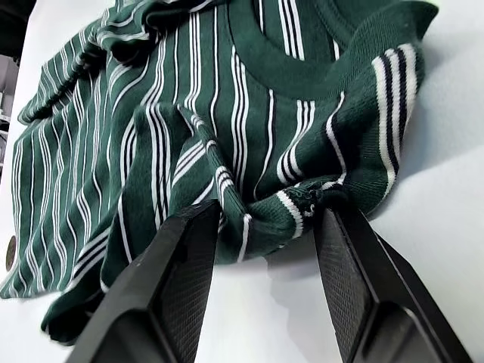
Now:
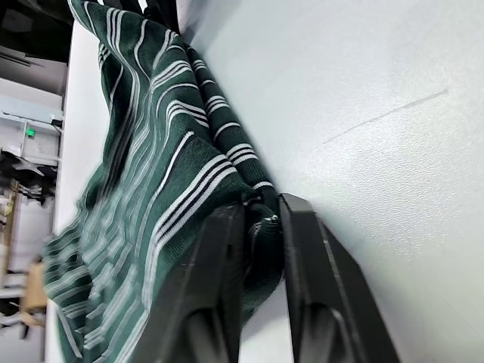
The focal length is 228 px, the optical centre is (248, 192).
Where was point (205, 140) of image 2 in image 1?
moved
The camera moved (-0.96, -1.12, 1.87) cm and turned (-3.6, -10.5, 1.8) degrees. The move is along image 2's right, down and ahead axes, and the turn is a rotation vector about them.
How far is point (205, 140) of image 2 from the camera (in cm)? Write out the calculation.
In image 1: it moved, so can't triangulate
Depth by eye ~ 11.8 cm
